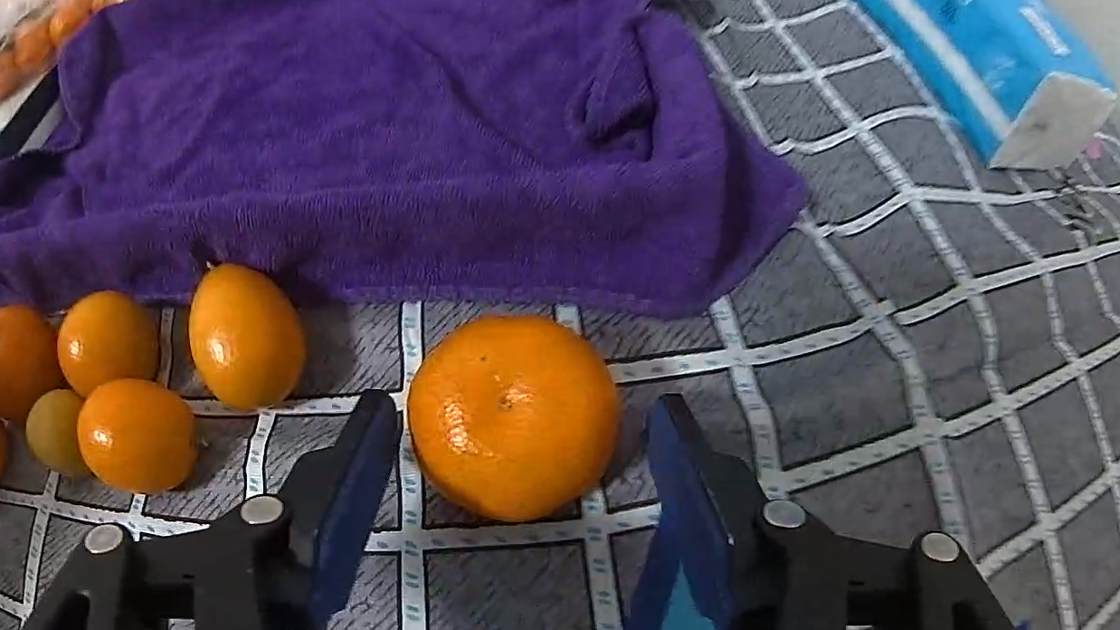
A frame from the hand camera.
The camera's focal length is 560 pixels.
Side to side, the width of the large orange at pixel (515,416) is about 43 millimetres.
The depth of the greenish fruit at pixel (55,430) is 114 millimetres.
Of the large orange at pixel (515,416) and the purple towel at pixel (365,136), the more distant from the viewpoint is the purple towel.
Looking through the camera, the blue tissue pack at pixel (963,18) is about 154 millimetres away.
